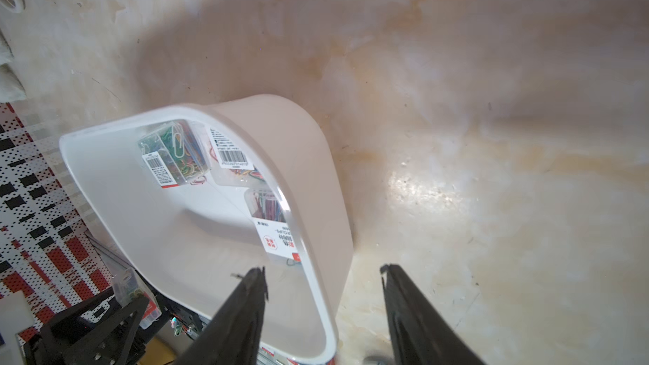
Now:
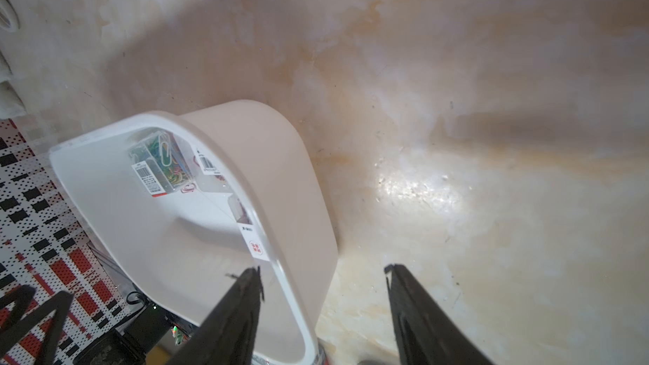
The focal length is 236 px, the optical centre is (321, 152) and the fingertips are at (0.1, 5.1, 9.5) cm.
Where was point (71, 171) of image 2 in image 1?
[82, 160]
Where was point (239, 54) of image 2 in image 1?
[265, 46]
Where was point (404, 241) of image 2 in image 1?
[425, 241]
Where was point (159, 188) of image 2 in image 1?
[170, 179]
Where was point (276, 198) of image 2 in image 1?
[308, 195]
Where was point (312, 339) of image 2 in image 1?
[333, 333]
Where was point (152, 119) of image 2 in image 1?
[184, 110]
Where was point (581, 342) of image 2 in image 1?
[596, 343]
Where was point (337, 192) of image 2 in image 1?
[358, 190]
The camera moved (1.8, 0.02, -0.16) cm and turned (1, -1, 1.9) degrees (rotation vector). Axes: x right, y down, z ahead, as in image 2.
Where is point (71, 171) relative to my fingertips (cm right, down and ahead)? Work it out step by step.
Match in image 1: (82, 160)
Lens distortion: small
With the camera's turn undone = (82, 160) rotated by (-1, 1, -1.9) degrees = (90, 172)
Disparity in x = 90 − 71 = 19 px
Pixels from centre = 90 − 321 = -231 px
Depth = (focal length × move right − pixels from centre × move ahead) / disparity = (236 × 1.8 − (-231) × (-0.16)) / 19 = (424.8 − 36.96) / 19 = 387.84 / 19 = 20.4 cm
Right of the camera ≈ -21.8 cm
Down from the camera ≈ 1.6 cm
Offset = (right, down, depth) − fingertips = (-21.8, 1.6, 20.4) − (0.1, 5.1, 9.5) = (-21.9, -3.5, 10.9) cm
Is that point where the fingertips would close? no
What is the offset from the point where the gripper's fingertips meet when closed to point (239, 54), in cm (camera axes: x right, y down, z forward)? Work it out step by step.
Match in image 1: (265, 46)
Lens distortion: small
With the camera's turn undone = (265, 46) rotated by (-1, 1, -1.9) degrees = (266, 53)
Disparity in x = 266 − 239 = 27 px
Pixels from centre = 266 − 321 = -55 px
Depth = (focal length × move right − pixels from centre × move ahead) / disparity = (236 × 1.8 − (-55) × (-0.16)) / 27 = (424.8 − 8.8) / 27 = 416 / 27 = 15.4 cm
Right of the camera ≈ -5.4 cm
Down from the camera ≈ -6.0 cm
Offset = (right, down, depth) − fingertips = (-5.4, -6.0, 15.4) − (0.1, 5.1, 9.5) = (-5.5, -11.1, 5.9) cm
Is that point where the fingertips would close? no
